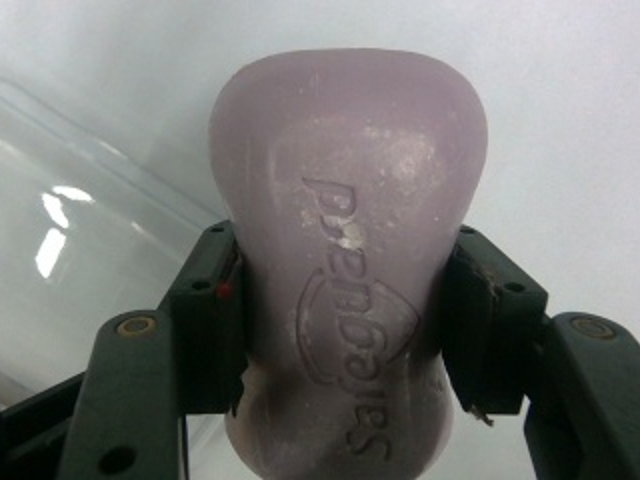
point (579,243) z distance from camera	15 centimetres.
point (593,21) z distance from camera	13 centimetres.
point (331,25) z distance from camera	13 centimetres.
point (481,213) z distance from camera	14 centimetres.
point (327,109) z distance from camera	7 centimetres.
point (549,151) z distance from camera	14 centimetres.
